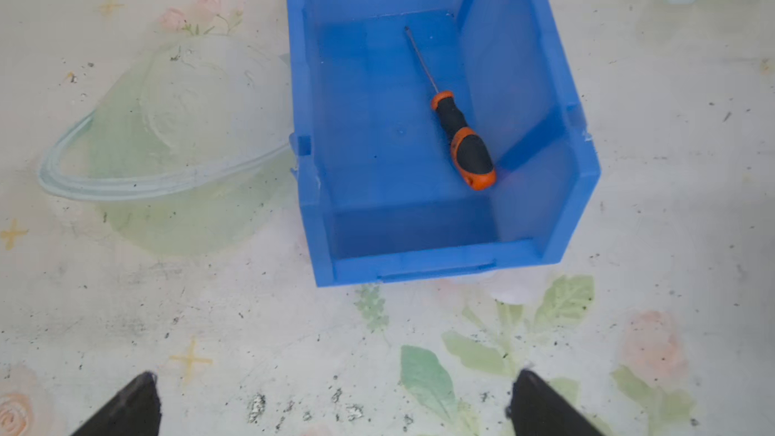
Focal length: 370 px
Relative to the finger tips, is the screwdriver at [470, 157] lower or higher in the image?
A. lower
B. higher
B. higher
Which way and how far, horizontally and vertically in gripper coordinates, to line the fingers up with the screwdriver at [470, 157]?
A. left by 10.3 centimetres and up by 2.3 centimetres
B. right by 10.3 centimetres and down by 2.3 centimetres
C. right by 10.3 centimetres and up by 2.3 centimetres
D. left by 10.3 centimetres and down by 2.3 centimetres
B. right by 10.3 centimetres and down by 2.3 centimetres
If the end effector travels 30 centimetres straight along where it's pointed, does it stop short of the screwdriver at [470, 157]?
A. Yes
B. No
B. No
